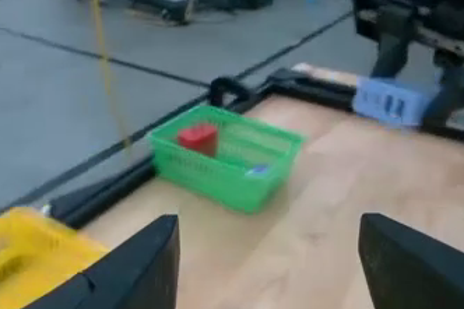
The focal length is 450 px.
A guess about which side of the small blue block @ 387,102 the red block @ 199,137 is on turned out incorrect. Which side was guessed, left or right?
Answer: Right
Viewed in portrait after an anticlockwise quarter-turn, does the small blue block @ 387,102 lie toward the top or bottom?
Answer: Top
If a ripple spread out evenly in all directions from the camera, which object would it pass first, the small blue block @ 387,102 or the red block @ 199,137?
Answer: The small blue block
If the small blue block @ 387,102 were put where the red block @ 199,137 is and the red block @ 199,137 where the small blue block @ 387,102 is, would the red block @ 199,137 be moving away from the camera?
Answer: No
